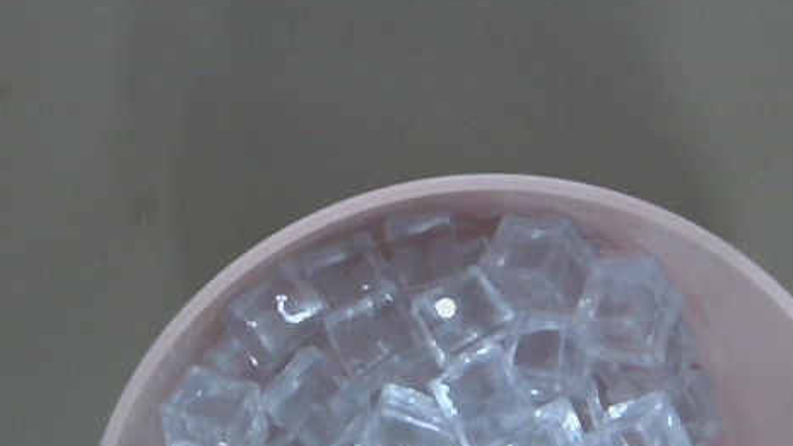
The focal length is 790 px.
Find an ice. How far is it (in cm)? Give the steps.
Position in the image: (214, 419)
Edges: (161, 407), (263, 441)
Size in the image = sqrt((263 - 161)**2 + (441 - 407)**2) = 108 px
Physical size ~ 3.1 cm
Distance = focal length * physical size / size in the image = 790 * 3.1 / 108 = 22.7 cm
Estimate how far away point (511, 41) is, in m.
0.280
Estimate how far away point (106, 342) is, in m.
0.291
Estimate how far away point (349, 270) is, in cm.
23.1
